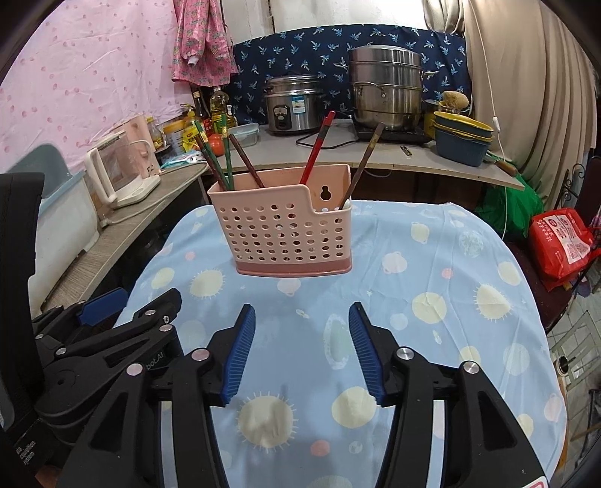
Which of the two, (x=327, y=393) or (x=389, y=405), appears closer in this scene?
(x=389, y=405)

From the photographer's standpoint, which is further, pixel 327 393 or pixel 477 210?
pixel 477 210

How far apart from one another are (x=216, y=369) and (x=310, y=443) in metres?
0.19

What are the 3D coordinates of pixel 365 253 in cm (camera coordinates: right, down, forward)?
(10.1, 0.1, 36.6)

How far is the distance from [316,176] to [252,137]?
63.7 cm

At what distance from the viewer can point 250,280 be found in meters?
0.35

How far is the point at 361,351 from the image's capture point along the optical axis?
0.09 metres

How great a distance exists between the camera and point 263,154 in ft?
2.41

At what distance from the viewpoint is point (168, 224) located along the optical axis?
0.68m

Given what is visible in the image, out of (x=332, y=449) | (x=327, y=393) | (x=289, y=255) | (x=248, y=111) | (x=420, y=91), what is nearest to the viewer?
(x=332, y=449)

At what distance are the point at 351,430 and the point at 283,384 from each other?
9.2cm

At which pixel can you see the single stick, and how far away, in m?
(365, 160), 0.276 m

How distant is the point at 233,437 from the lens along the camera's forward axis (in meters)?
0.18

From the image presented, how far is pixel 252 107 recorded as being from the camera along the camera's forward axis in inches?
42.62

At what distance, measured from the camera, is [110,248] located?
37.6 centimetres

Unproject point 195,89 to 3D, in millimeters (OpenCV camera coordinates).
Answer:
(-554, -848, 891)

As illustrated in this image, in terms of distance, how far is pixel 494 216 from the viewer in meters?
0.66

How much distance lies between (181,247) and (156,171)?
1.543 feet
